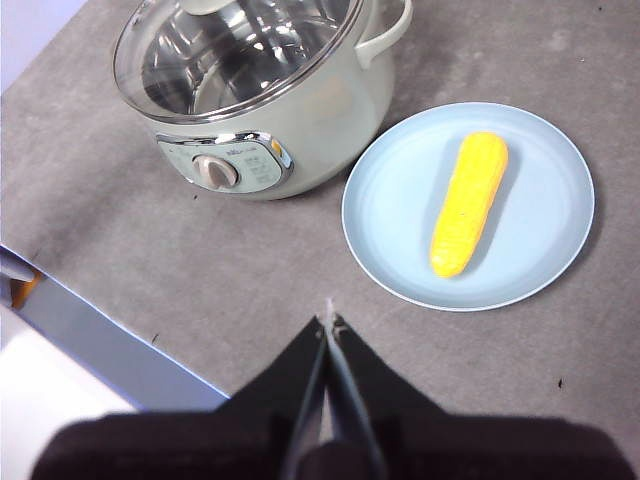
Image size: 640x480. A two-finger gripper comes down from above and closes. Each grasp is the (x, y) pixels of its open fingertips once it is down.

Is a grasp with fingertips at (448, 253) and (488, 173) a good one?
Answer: No

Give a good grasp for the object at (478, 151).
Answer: [[435, 206], [502, 221]]

